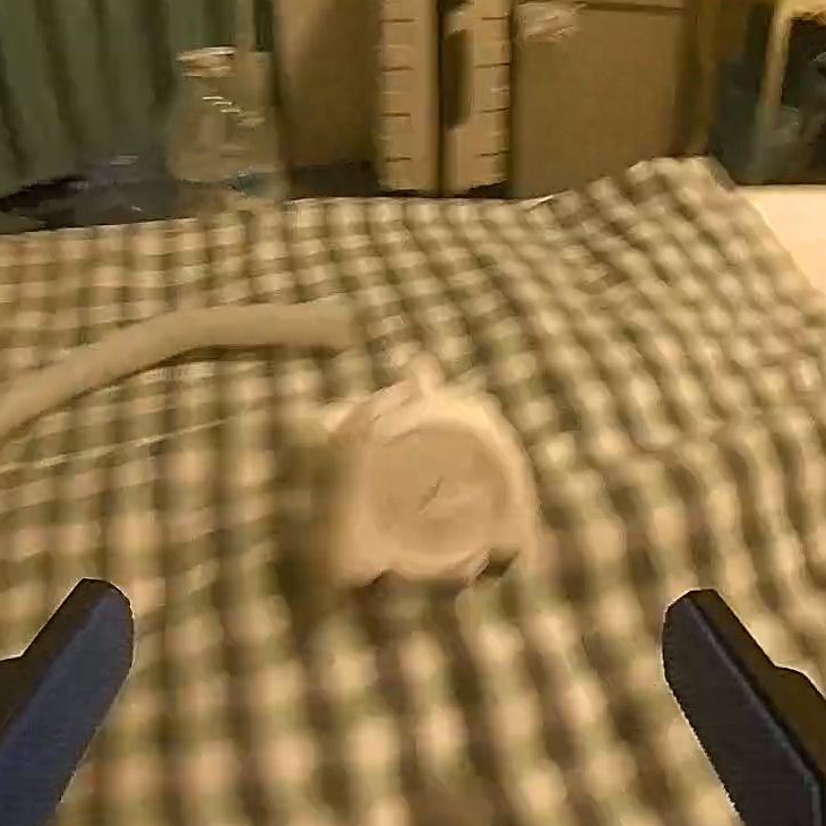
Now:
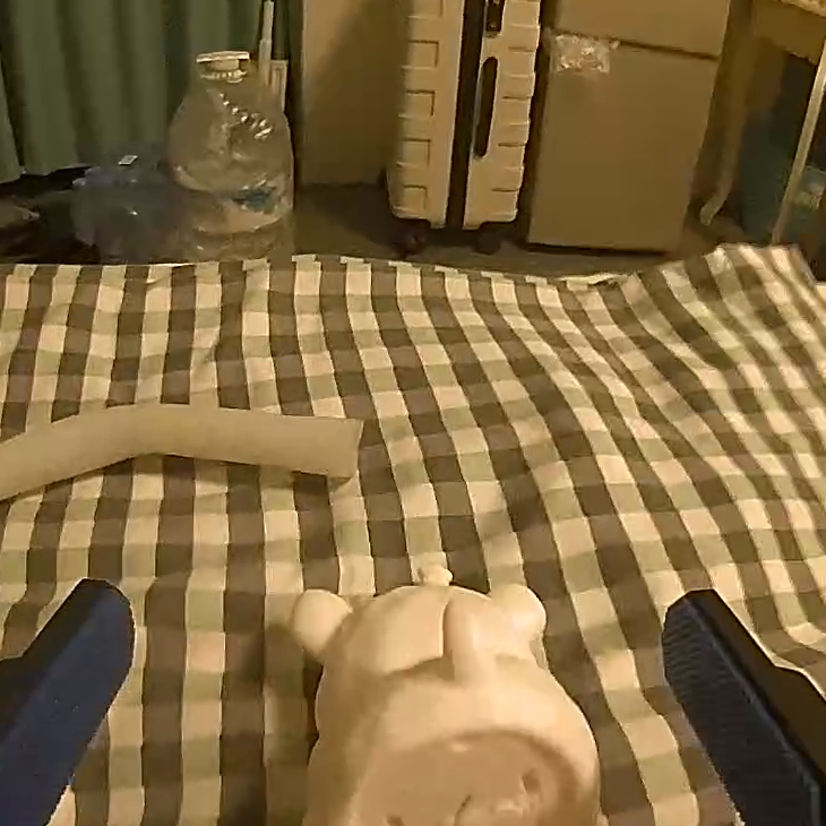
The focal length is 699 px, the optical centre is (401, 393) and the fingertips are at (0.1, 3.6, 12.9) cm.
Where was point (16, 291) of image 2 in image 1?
[70, 247]
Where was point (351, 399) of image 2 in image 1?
[350, 294]
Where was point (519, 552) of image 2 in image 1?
[486, 380]
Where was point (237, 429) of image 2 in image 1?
[263, 318]
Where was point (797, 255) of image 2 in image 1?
[713, 163]
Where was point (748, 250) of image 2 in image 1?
[667, 163]
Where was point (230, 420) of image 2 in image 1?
[256, 313]
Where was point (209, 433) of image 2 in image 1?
[242, 324]
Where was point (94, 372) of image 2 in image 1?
[141, 298]
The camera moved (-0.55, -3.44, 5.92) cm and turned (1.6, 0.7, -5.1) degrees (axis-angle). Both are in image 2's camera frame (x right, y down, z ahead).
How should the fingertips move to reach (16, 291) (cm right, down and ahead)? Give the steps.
Match in image 1: (70, 247)
Lens distortion: too large to triangulate
Depth: about 22.9 cm
Right of the camera: about -14.3 cm
Down from the camera: about -3.8 cm
From the fingertips = (right, down, depth) - fingertips = (-14.3, -3.8, 22.9) - (0.1, 3.6, 12.9) = (-14.4, -7.4, 10.0) cm
Would closing now pinch that exact spot? no
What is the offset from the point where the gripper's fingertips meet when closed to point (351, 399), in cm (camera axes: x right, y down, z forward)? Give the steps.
Match in image 1: (350, 294)
Lens distortion: small
Without the rotation = (350, 294) rotated by (-1.6, -0.7, 5.1) degrees = (350, 309)
Parallax in y = 309 - 399 = -90 px
Pixels from centre = 309 - 393 = -84 px
Depth = (focal length * move down - pixels from centre * move ahead) / parallax = (699 * (-3.44) - (-84) * 5.92) / (-90) = (-2404.56 - (-497.28)) / (-90) = -1907.28 / (-90) = 21.2 cm
Right of the camera = (x - centre x) * depth / focal length = (351 - 401) * 21.2 / 699 = -1.5 cm
Down from the camera = (y - centre y) * depth / focal length = (399 - 393) * 21.2 / 699 = 0.2 cm
From the fingertips = (right, down, depth) - fingertips = (-1.5, 0.2, 21.2) - (0.1, 3.6, 12.9) = (-1.6, -3.4, 8.3) cm
Would closing now pinch that exact spot? no
